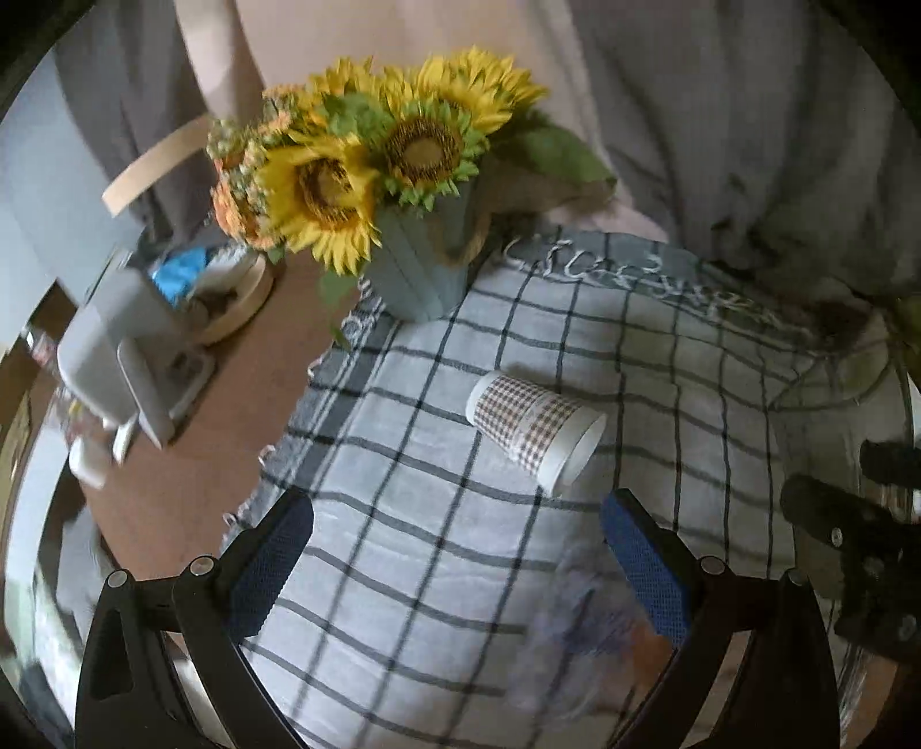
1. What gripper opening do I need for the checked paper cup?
58 mm
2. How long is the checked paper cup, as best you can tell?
104 mm
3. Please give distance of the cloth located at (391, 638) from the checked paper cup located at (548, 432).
197 mm
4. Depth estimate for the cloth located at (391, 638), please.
218 mm
